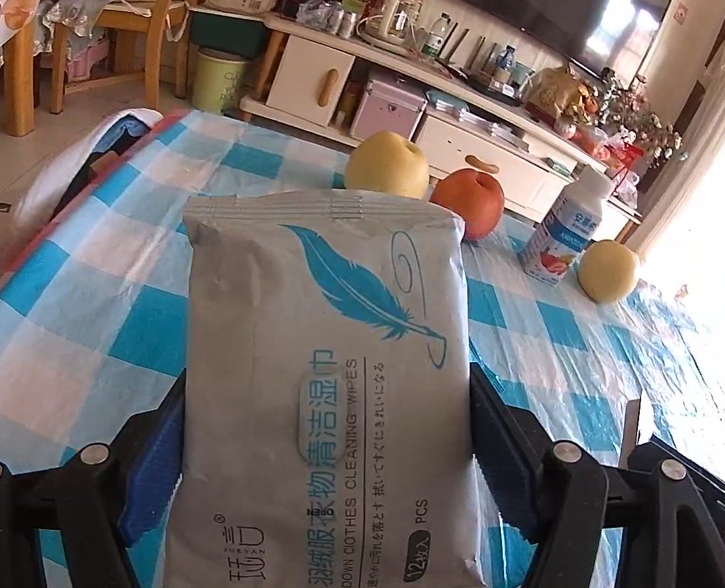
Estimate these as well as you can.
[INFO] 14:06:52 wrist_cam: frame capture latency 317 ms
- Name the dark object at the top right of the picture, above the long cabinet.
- A television screen.
- Next: the spot at pixel <669, 228> or the spot at pixel <587, 21>, which is closer to the camera?
- the spot at pixel <587, 21>
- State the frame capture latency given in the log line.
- The frame capture latency is 317 ms.
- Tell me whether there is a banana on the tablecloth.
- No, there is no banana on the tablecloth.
- What depth does the camera see the spot at pixel <53, 25> at in mm?
- 786 mm
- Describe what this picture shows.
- A gripper holds a pack of cleaning wipes above a table with a blue and white checked cloth, with fruit and a bottle behind it and a cabinet in the background.
- How much distance separates the camera from the spot at pixel <219, 382> in mm?
- 98 mm
- How much distance separates the camera from the checked table at <88, 298> in mm?
- 194 mm
